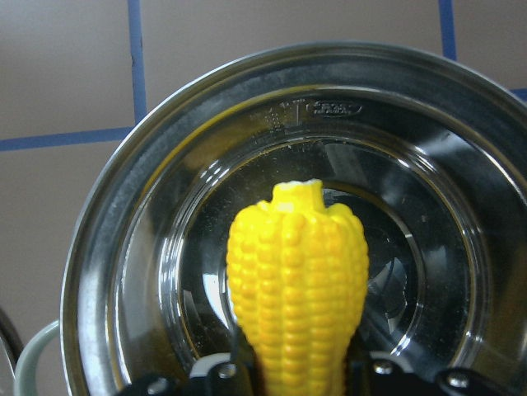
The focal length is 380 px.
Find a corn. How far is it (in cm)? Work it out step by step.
Position in the image: (297, 252)
Edge pixels: (230, 287), (366, 287)
Apparent size = 366 - 230 = 136 px
Actual size ≈ 5.1 cm
Depth = focal length · actual size / apparent size = 380 · 5.1 / 136 = 14.2 cm
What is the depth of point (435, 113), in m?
0.173
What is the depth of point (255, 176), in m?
0.252
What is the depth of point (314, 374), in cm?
13.6
